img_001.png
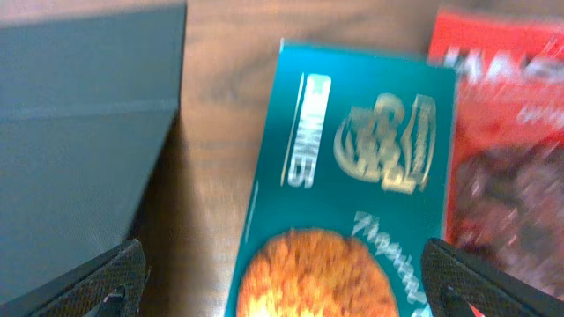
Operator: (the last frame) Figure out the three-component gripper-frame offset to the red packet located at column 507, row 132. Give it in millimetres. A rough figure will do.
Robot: I'd say 102 mm to the right, 28 mm up and 50 mm forward.
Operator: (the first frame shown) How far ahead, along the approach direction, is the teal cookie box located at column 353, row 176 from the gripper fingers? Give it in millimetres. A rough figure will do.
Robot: Roughly 32 mm.
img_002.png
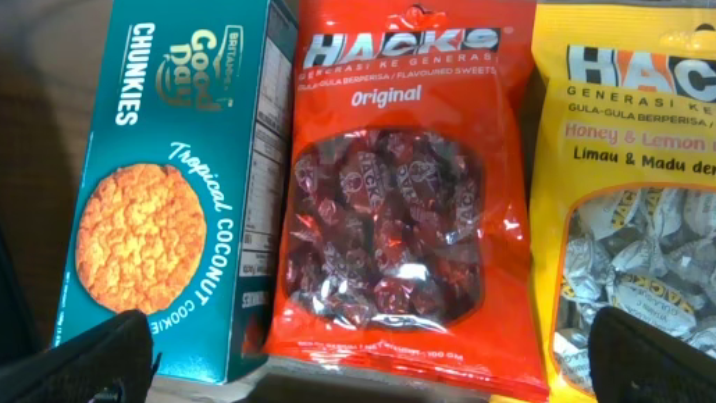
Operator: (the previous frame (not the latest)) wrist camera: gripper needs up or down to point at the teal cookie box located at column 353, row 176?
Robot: Shift up.
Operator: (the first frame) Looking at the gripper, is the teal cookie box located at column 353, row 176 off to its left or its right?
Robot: Hmm, right.
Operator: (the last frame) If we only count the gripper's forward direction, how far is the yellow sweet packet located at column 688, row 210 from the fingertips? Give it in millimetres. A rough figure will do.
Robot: 60 mm in the pointing direction.
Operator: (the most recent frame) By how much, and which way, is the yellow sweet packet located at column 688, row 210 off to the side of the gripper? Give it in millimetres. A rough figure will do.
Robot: Should be 107 mm to the right.
